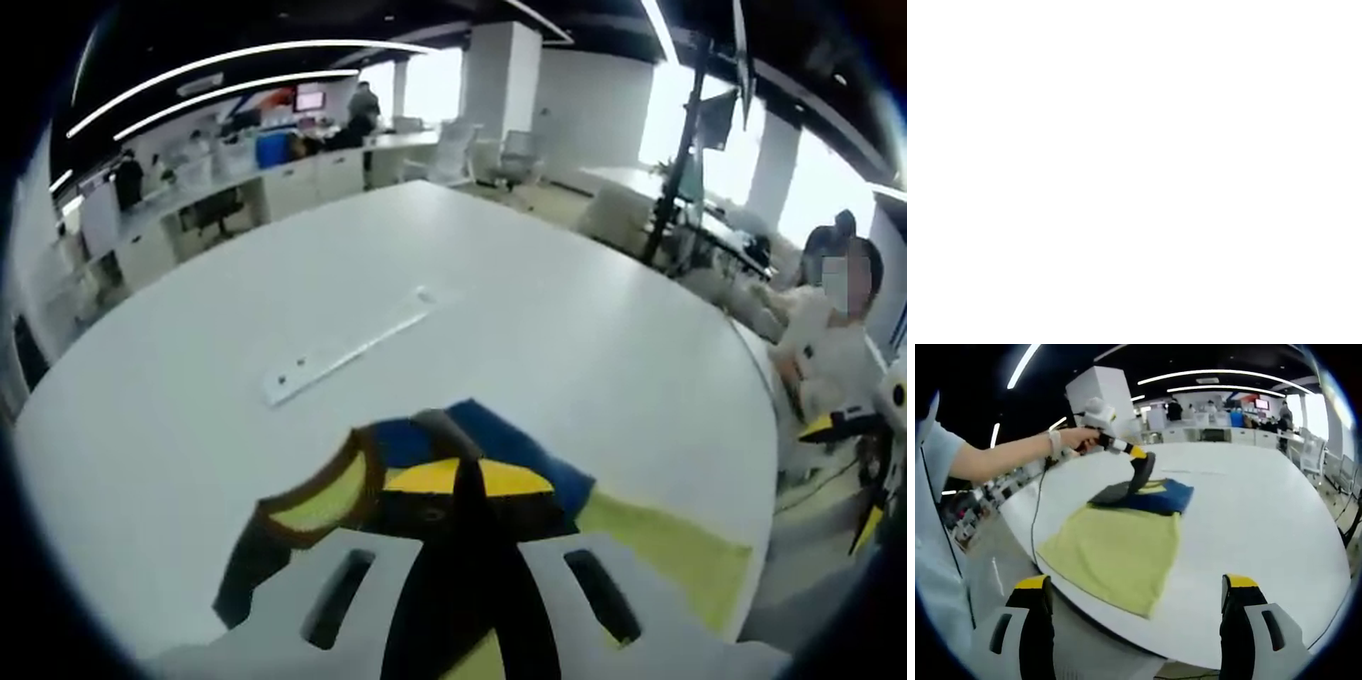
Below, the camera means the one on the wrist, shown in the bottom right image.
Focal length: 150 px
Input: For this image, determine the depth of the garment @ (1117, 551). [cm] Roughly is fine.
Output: 31 cm.
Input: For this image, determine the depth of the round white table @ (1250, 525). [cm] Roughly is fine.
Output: 26 cm.
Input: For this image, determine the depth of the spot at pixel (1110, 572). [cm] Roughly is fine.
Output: 27 cm.
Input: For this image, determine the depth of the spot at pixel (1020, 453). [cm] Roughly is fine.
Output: 23 cm.
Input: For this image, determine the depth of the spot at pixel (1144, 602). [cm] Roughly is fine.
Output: 20 cm.
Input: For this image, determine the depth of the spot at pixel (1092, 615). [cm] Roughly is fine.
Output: 20 cm.
